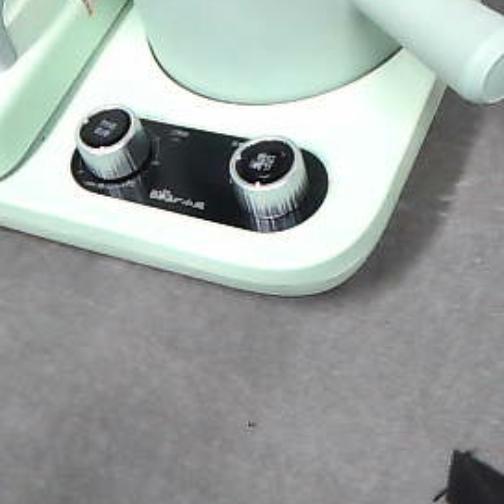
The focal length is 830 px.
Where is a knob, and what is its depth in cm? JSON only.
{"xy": [113, 143], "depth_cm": 40.7}
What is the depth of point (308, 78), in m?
0.404
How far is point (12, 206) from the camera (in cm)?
43.4
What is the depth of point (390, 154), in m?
0.384
